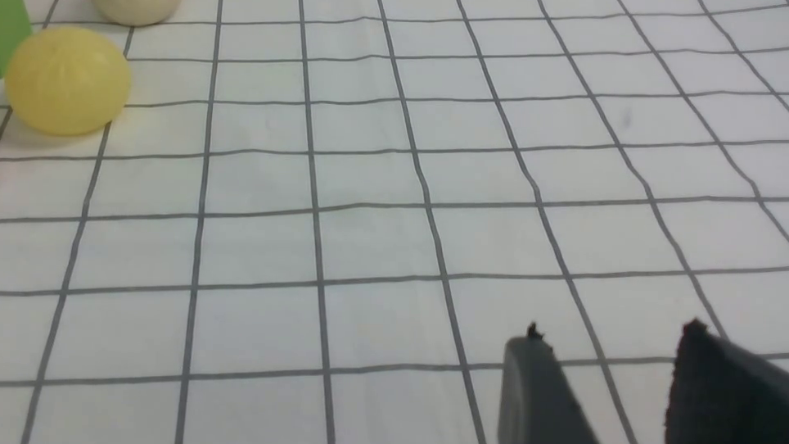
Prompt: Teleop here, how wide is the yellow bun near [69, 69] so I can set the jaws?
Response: 5.4 centimetres.

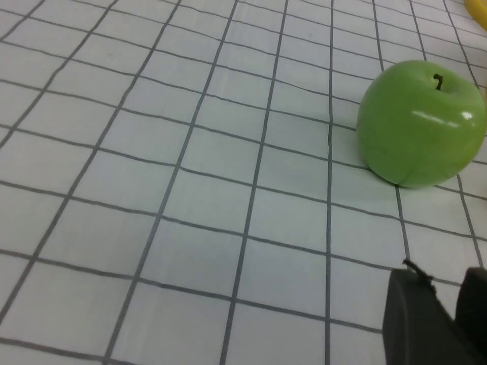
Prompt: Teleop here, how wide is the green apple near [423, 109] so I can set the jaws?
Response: 7.9 centimetres.

